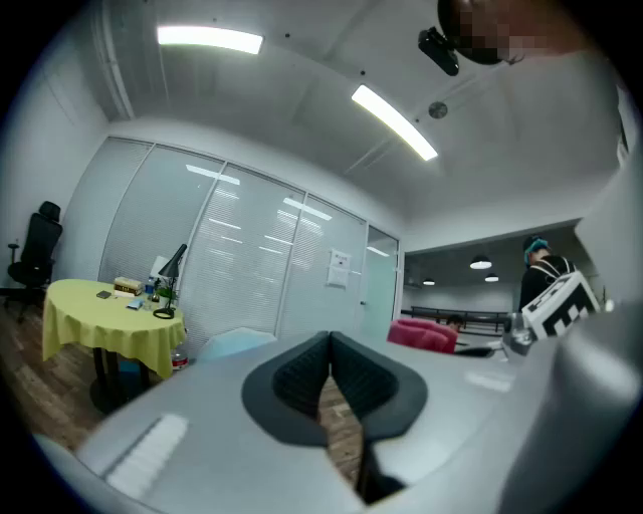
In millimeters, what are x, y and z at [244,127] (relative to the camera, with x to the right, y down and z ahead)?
(-1173, -1905, 1685)

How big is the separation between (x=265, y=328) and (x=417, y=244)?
300.3 centimetres

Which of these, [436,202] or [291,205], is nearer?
[291,205]

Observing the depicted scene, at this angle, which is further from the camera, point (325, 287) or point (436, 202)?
point (436, 202)

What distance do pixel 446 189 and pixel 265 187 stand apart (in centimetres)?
318.2

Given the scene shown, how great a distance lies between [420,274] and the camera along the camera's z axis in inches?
157.17

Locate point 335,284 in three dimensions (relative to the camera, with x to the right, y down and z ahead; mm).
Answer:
(156, 400, 2126)

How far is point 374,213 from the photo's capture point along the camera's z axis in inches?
104.90

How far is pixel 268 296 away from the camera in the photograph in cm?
167.7

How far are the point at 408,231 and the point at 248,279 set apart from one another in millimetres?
3153

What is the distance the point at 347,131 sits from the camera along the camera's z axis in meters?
2.090

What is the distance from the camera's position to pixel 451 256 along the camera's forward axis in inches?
123.02

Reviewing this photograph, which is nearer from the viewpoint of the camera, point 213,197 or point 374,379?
point 374,379

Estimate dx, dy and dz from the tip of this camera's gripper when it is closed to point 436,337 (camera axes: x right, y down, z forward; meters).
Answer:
(0.107, 0.030, 0.014)

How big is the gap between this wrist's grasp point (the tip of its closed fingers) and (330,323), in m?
2.106

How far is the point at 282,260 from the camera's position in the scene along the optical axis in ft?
5.934

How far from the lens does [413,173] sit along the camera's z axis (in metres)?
2.611

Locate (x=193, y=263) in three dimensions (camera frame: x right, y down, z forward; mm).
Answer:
(-1380, 74, 1311)

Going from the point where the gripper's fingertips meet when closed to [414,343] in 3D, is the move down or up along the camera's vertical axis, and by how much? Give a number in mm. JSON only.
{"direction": "down", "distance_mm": 40}

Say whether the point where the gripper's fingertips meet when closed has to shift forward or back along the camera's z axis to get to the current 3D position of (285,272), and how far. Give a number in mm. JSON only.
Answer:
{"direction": "forward", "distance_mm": 1701}

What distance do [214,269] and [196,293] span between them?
32.5 cm

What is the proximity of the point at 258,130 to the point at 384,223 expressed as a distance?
2.684 meters

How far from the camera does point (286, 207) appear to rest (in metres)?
1.902

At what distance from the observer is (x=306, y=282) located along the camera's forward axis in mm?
1929

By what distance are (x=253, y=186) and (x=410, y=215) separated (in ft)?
10.269

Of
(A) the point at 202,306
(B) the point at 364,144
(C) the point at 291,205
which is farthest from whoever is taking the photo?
(B) the point at 364,144

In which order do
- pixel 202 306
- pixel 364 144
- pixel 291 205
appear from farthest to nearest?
pixel 364 144 > pixel 291 205 > pixel 202 306
